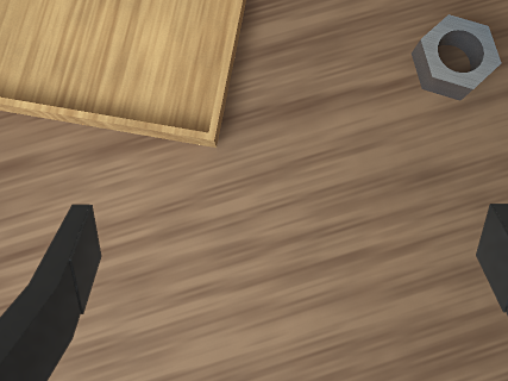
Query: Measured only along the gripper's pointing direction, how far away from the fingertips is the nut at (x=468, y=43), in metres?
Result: 0.19 metres
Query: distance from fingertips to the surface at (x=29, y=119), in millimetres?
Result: 225 millimetres
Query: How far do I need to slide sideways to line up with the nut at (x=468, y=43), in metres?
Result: Right: 0.11 metres
